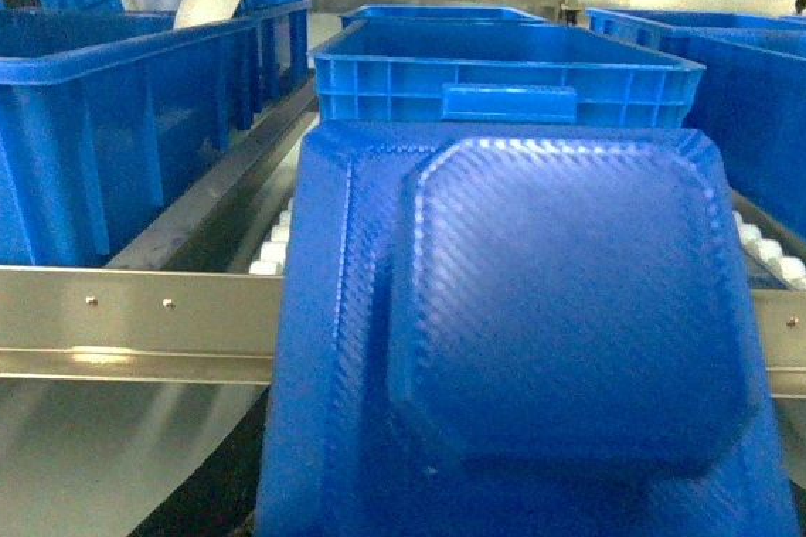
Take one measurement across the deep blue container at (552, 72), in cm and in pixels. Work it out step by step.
True size ≈ 30.1 cm
Edge pixels: (316, 68), (698, 76)
Size in the image = √((698 - 316)² + (76 - 68)²) = 382 px
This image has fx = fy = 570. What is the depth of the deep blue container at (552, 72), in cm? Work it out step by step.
Depth = focal length × true size / size in the image = 570 × 30.1 / 382 = 44.9 cm
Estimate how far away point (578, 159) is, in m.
0.073
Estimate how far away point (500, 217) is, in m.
0.069
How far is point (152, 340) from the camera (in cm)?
43.5
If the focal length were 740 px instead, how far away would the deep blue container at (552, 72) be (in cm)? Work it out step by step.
Depth = focal length × true size / size in the image = 740 × 30.1 / 382 = 58.3 cm
